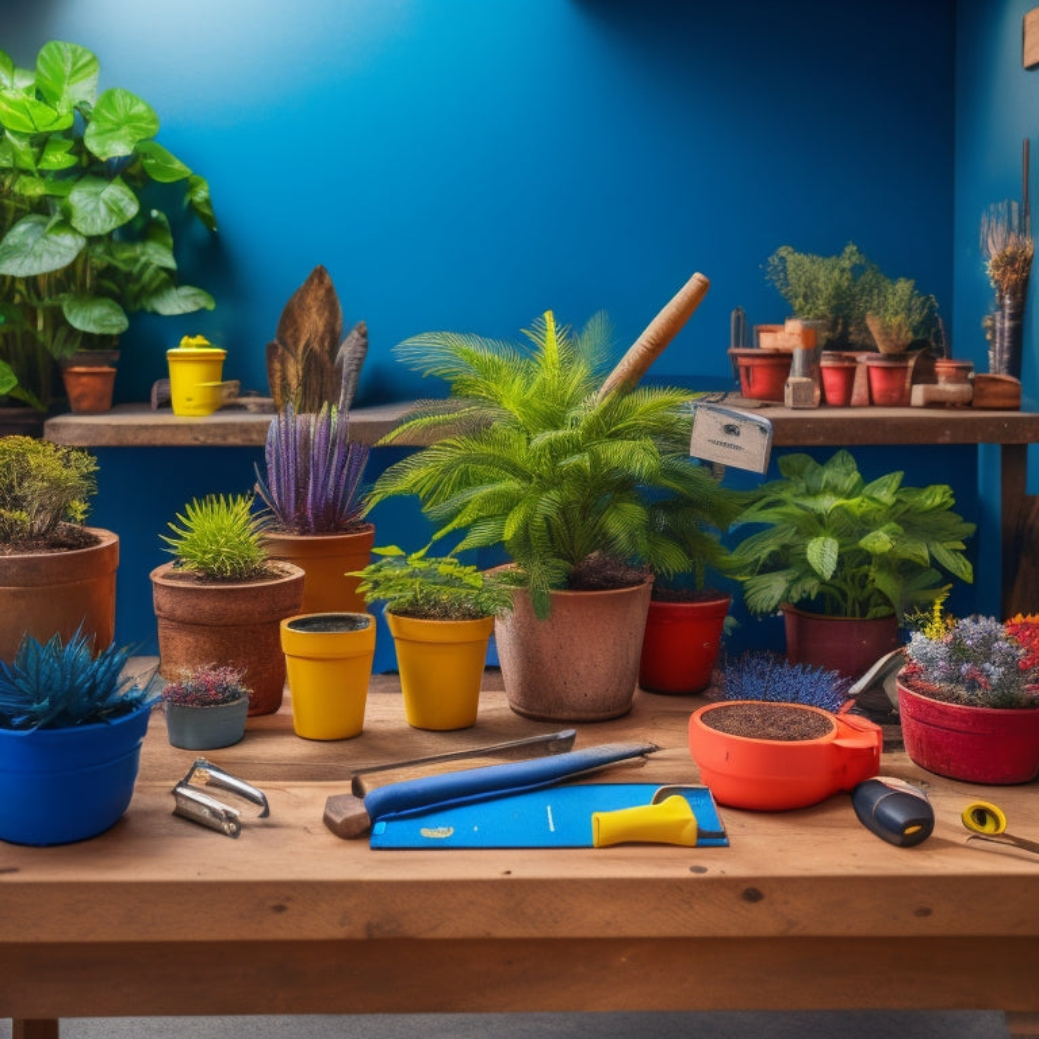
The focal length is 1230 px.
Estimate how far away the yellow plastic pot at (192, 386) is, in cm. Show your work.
Edge pixels: (196, 347), (196, 417)
Real size ≈ 15.7 cm
Size in pixels = 417 − 347 = 70 px
Depth = focal length × real size ÷ size in pixels = 1230 × 15.7 ÷ 70 = 275.9 cm
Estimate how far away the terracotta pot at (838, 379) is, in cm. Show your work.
Edge pixels: (838, 353), (838, 407)
Real size ≈ 11.4 cm
Size in pixels = 407 − 353 = 54 px
Depth = focal length × real size ÷ size in pixels = 1230 × 11.4 ÷ 54 = 259.7 cm
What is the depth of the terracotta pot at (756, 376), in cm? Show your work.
Edge pixels: (729, 355), (791, 355)
Real size ≈ 13.1 cm
Size in pixels = 791 − 729 = 62 px
Depth = focal length × real size ÷ size in pixels = 1230 × 13.1 ÷ 62 = 259.9 cm
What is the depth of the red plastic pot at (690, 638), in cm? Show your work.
Edge pixels: (683, 597), (683, 695)
Real size ≈ 12.7 cm
Size in pixels = 695 − 597 = 98 px
Depth = focal length × real size ÷ size in pixels = 1230 × 12.7 ÷ 98 = 159.4 cm
